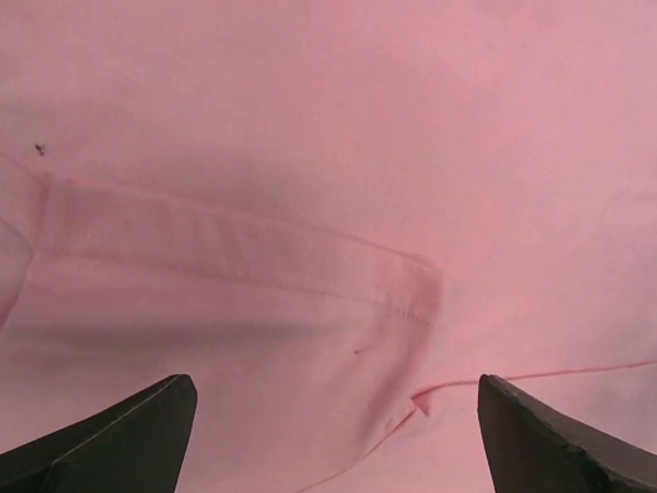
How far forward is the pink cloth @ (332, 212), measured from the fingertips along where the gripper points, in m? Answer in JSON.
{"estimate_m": 0.077}

